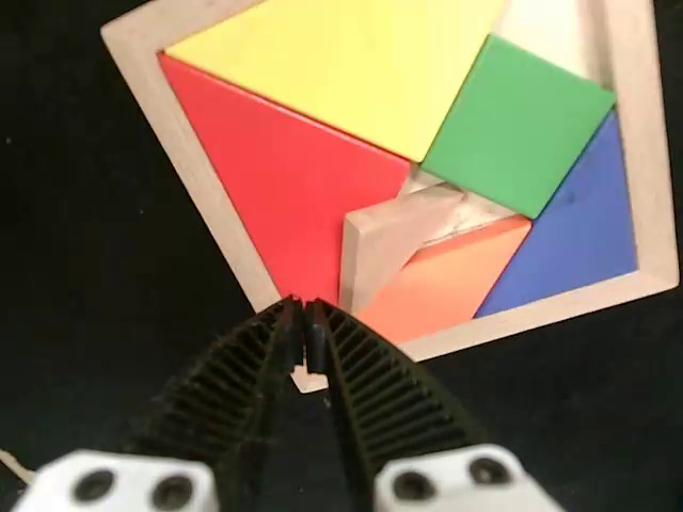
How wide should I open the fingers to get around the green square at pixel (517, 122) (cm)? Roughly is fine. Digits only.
4

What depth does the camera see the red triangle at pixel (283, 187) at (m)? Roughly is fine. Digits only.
0.13

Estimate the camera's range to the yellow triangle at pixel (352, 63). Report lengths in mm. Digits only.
117

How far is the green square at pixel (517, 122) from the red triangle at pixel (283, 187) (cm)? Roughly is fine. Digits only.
6

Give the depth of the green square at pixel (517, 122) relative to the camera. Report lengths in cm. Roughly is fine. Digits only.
12

